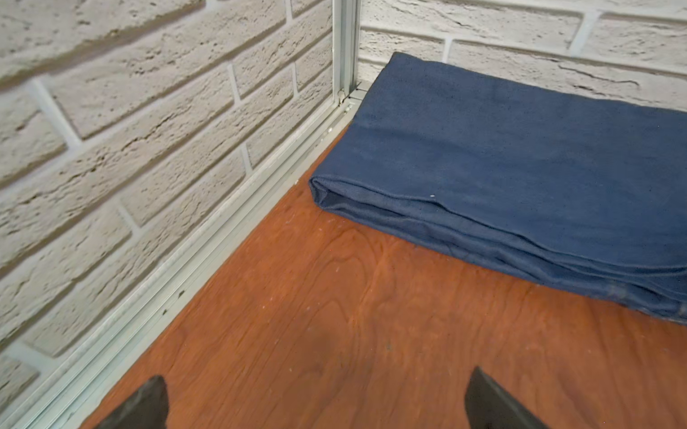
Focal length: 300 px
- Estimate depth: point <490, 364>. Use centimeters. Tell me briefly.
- Approximately 22.1 cm.
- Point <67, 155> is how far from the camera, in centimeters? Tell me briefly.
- Depth: 19.3 cm.
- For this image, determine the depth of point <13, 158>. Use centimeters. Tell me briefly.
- It's about 16.7 cm away.
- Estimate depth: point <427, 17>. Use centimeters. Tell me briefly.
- 43.5 cm, roughly.
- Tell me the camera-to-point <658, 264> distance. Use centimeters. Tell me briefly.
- About 23.4 cm.
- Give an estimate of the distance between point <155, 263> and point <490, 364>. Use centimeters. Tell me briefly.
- About 31.2 cm, straight-line.
